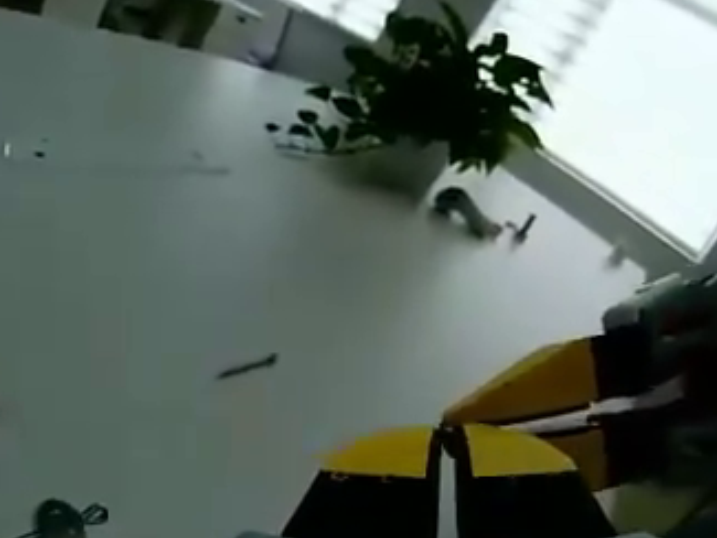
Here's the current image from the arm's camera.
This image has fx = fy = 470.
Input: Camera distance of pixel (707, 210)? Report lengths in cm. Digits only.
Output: 184.2
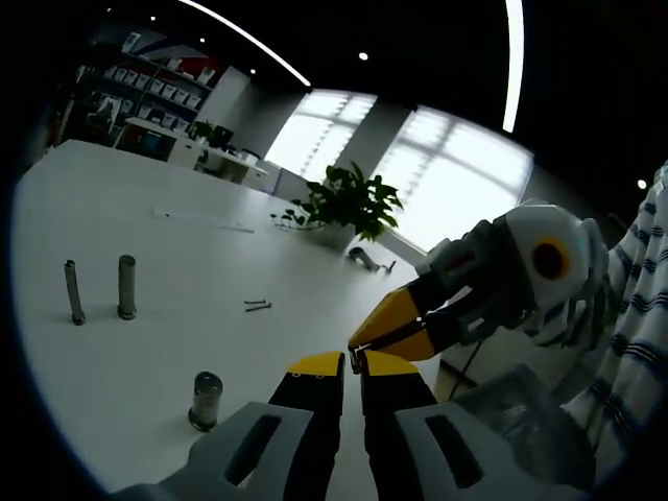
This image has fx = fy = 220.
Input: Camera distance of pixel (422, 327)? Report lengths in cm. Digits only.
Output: 13.0
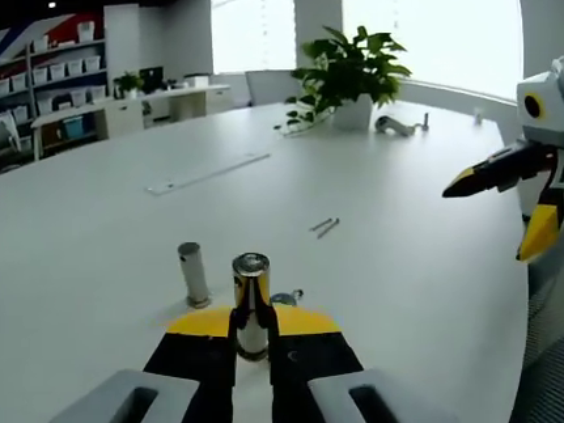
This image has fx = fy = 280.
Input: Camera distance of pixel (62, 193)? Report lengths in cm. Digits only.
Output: 45.1
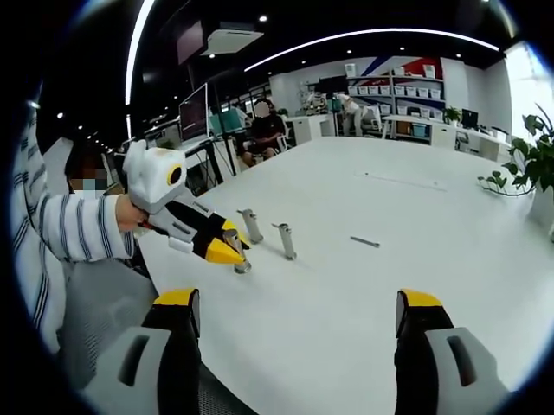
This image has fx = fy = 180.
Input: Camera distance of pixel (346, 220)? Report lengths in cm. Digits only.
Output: 34.7
